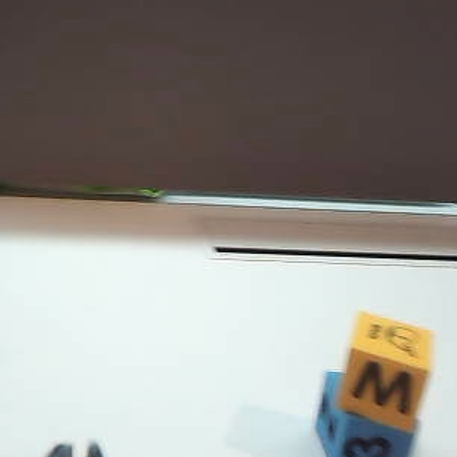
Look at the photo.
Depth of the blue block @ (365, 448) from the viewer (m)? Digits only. 0.456
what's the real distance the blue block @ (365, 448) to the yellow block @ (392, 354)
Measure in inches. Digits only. 2.9
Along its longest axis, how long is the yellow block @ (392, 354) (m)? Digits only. 0.065
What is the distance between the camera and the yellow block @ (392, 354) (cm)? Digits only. 43.1
